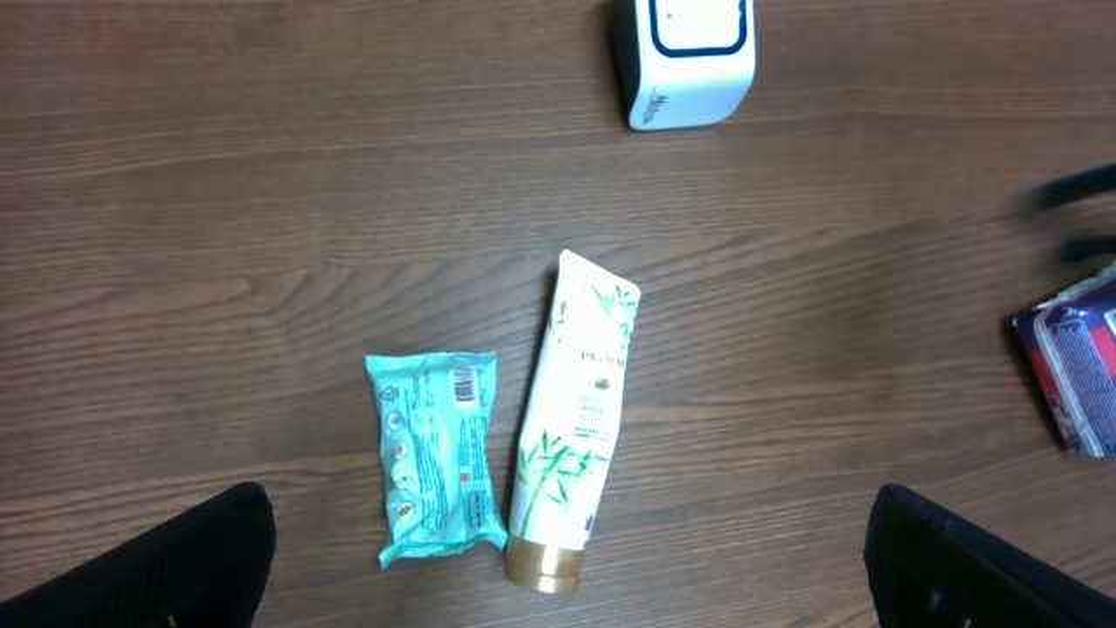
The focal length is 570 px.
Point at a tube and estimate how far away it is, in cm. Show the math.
Location: (571, 419)
Edge pixels: (534, 589), (605, 271)
Apparent span = √((605 − 534)² + (589 − 271)²) = 326 px
Real span ≈ 20.4 cm
Distance from the camera = focal length × real span ÷ apparent span = 570 × 20.4 ÷ 326 = 35.7 cm
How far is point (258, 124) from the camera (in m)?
0.40
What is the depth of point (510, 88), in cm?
43.5
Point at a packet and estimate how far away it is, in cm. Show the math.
Location: (436, 386)
Edge pixels: (431, 354), (442, 555)
Apparent span = √((442 − 431)² + (555 − 354)²) = 201 px
Real span ≈ 12.6 cm
Distance from the camera = focal length × real span ÷ apparent span = 570 × 12.6 ÷ 201 = 35.7 cm
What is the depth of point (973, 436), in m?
0.45
